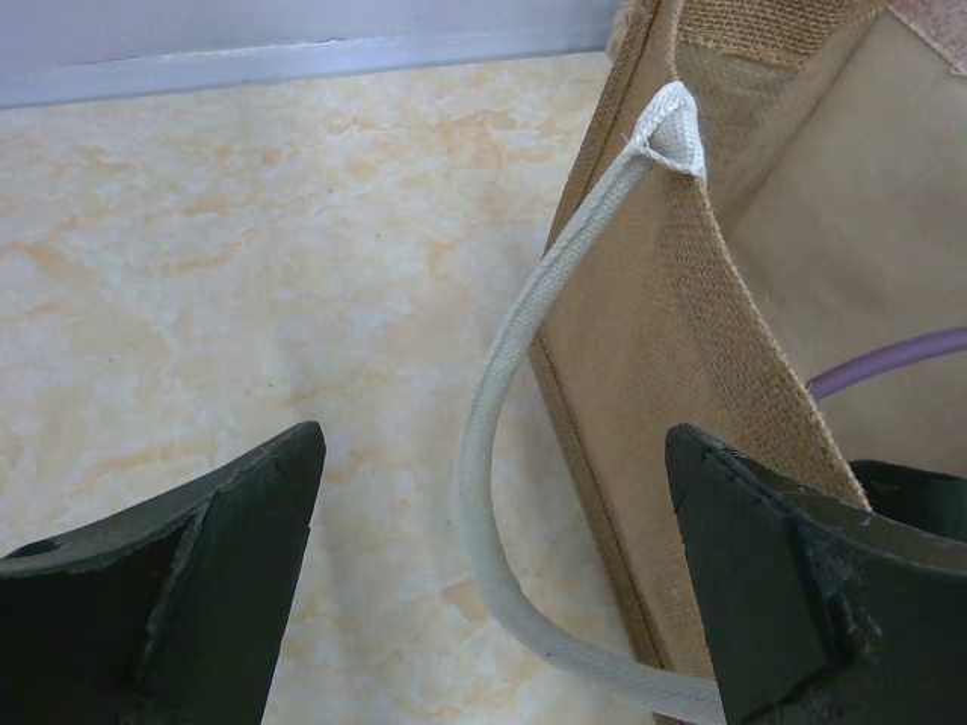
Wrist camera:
fingers to the pale strap handle how far
In cm, please. Round it. Spell it out.
=> Ten centimetres
